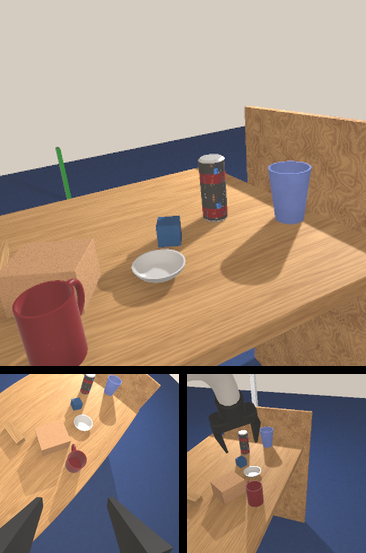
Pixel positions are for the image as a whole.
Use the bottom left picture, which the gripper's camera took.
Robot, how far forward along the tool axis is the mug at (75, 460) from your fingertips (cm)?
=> 37.3
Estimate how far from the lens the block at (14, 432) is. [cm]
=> 48.9
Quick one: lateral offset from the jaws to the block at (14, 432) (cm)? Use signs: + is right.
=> -25.5
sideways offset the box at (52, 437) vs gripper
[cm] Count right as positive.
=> -8.4
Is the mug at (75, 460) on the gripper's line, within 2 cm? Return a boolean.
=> false
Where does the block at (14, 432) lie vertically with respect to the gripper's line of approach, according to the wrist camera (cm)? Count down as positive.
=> -8.7
